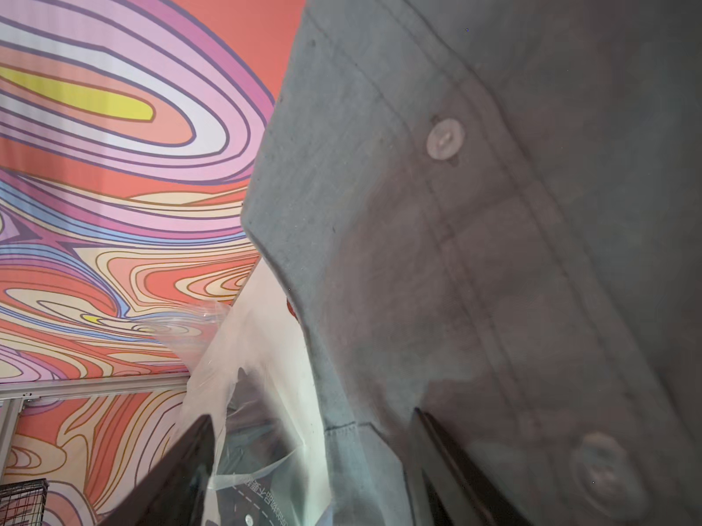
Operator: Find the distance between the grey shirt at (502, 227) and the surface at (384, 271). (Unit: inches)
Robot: 1.8 in.
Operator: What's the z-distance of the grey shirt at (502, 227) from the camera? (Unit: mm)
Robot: 86 mm.
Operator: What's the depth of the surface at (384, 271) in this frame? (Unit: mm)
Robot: 118 mm.
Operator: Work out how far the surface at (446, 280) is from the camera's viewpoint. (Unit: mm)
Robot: 101 mm.
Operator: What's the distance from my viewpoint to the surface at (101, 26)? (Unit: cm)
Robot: 22.5 cm.
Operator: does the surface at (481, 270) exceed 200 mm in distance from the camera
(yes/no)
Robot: No.
